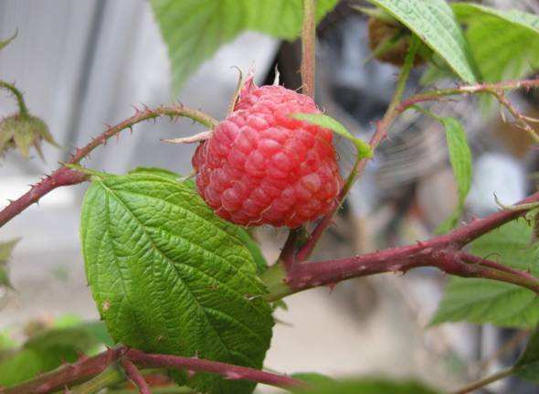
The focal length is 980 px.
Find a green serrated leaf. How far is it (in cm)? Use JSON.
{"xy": [458, 166], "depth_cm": 15.7}
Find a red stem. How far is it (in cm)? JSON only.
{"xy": [212, 367], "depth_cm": 12.9}
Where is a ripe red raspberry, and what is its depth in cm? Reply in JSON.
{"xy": [268, 161], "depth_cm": 13.3}
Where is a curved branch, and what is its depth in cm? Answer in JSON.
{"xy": [363, 162], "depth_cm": 14.1}
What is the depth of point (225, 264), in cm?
13.6
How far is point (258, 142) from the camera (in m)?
0.133
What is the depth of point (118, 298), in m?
0.131
